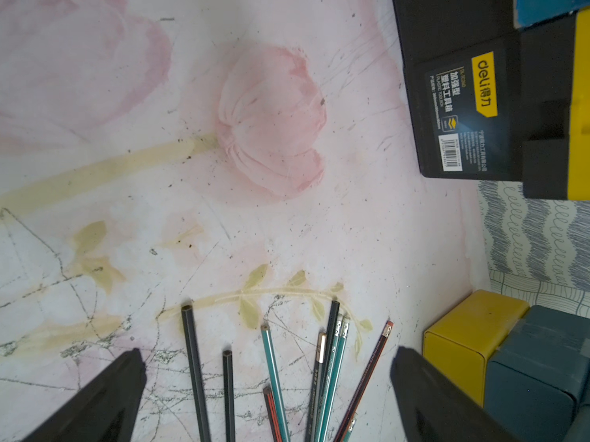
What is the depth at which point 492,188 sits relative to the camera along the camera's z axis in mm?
524

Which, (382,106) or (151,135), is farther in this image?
(382,106)

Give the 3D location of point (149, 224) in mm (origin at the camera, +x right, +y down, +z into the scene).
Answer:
(-89, 2, 153)

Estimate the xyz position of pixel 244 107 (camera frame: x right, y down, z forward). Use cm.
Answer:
(-3.7, -7.7, 18.7)

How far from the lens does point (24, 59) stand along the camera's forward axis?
0.109 metres

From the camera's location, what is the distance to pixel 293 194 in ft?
0.738

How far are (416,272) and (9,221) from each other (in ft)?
1.343

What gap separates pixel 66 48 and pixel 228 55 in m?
0.091

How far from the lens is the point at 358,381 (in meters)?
0.319

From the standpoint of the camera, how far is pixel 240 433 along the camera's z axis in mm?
215

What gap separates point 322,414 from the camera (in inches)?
10.76

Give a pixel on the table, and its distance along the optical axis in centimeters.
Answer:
(59, 189), 12.3 centimeters

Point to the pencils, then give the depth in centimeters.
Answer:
[274,378], 22.8 centimeters

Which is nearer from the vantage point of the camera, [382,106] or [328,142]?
[328,142]

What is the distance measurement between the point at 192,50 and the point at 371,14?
0.648ft

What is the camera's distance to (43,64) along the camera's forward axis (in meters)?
0.114

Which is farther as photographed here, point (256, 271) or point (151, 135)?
point (256, 271)

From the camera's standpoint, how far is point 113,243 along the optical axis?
141 millimetres

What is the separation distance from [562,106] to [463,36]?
0.096 meters
